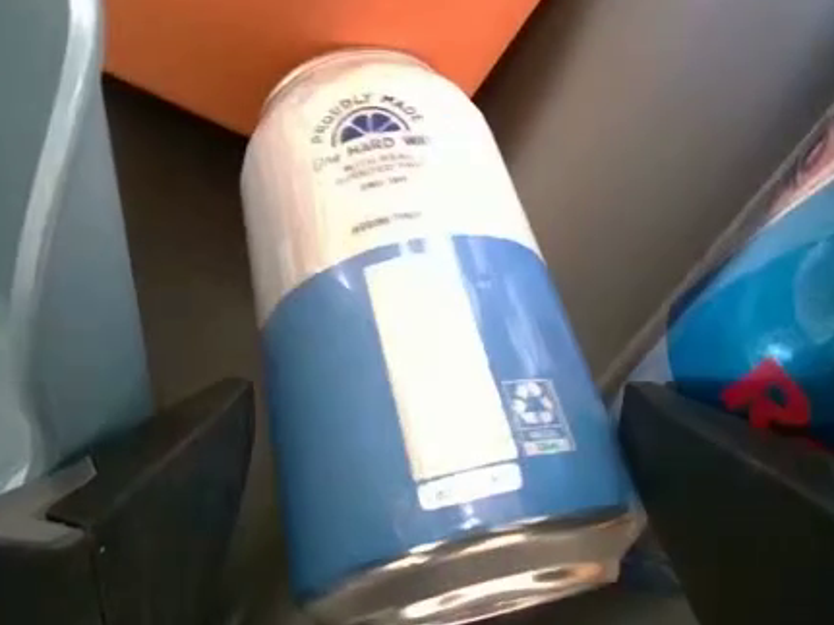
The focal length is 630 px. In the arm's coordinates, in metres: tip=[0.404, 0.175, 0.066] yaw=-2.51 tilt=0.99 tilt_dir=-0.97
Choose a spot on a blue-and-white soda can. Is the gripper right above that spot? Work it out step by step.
Blue-and-white soda can: pixel (461, 519)
Spot straight below the gripper: (441, 411)
Error right in the picture: about 0.000 m
Error up in the picture: about -0.021 m
Picture right, in the arm's axes = (cos(yaw), sin(yaw)) = (cos(-2.51), sin(-2.51)) = (-0.807, -0.590)
Picture up, in the arm's axes = (-sin(yaw), cos(yaw)) = (0.590, -0.807)
Move = error right * picture right + error up * picture up = 0.000 * (-0.807, -0.590) + (-0.021) * (0.590, -0.807) = (-0.012, 0.017) m
Target = tip + move = (0.404, 0.175) + (-0.012, 0.017) = (0.392, 0.192) m
Distance to move = sqrt((-0.012)^2 + 0.017^2) = 0.021 m
Lined up (within 0.02 m)? 0.021 >= 0.02, so no
